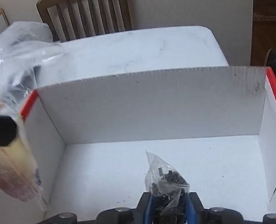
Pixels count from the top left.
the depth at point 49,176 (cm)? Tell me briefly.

31.9 cm or so.

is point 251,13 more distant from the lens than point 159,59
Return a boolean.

true

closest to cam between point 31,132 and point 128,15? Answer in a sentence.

Point 31,132 is closer to the camera.

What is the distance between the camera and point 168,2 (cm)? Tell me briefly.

Estimated at 117.0 cm.

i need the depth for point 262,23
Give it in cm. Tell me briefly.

210.0 cm, roughly.

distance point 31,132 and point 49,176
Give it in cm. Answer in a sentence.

It comes to 6.8 cm.

